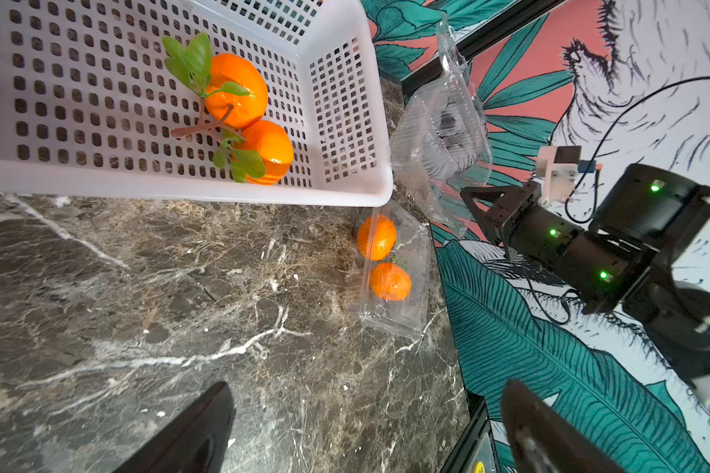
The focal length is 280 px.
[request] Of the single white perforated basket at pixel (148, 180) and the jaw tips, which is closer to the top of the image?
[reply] The single white perforated basket at pixel (148, 180) is nearer the top of the image than the jaw tips.
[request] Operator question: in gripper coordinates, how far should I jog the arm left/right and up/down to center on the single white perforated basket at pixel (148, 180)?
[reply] Move 12.4 cm to the left and 4.4 cm up.
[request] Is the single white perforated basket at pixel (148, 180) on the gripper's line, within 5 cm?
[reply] no
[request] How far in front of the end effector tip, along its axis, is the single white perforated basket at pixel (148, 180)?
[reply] Something like 9.3 cm.
